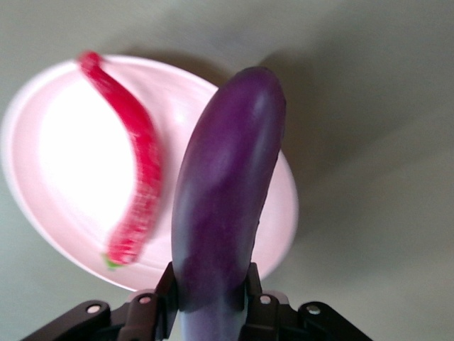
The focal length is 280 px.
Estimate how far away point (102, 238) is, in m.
0.231
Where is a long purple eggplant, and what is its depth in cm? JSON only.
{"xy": [230, 155], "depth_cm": 9.7}
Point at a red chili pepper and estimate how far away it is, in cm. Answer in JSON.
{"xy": [128, 236], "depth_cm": 21.2}
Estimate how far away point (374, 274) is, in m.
0.221
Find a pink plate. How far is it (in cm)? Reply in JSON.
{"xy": [68, 161], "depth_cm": 19.7}
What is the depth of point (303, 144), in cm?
17.2
